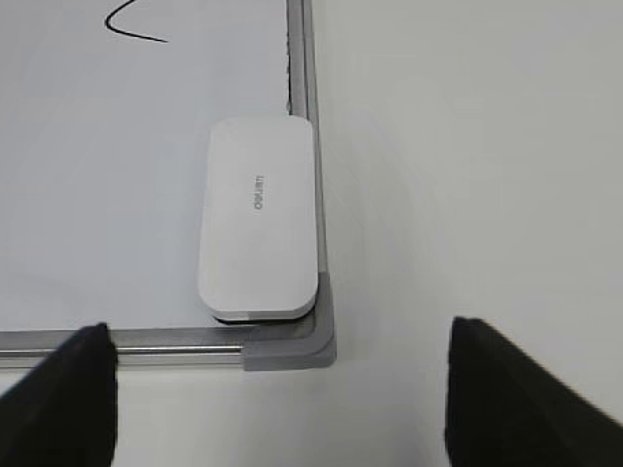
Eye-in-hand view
How far is the eraser @ x=258, y=215 from me, looking through this camera? Tell me briefly.
That's 353 millimeters.
i need the depth for the spot at pixel x=238, y=412
Tell me briefly.
Estimated at 330 millimeters.
Camera-to-spot at pixel x=78, y=86 range? Tell me briefly.
The spot at pixel x=78, y=86 sits about 452 millimeters away.
Judging from the image, how far is the eraser @ x=258, y=215 from the spot at pixel x=579, y=77? Tell me briefly.
255 millimeters
